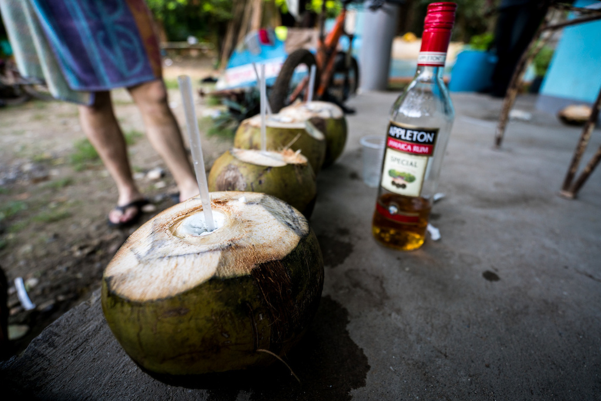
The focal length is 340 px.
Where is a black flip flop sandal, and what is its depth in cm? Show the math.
Location: (135, 216)
Endpoints: (110, 227), (148, 199)
Span in the image = √((148 − 110)² + (227 − 199)²) = 47 px
Real span ≈ 12.9 cm
Depth = focal length × real span / span in the image = 340 × 12.9 / 47 = 93.3 cm
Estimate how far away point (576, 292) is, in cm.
52.1
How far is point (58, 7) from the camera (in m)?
0.723
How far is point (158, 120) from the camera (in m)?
0.853
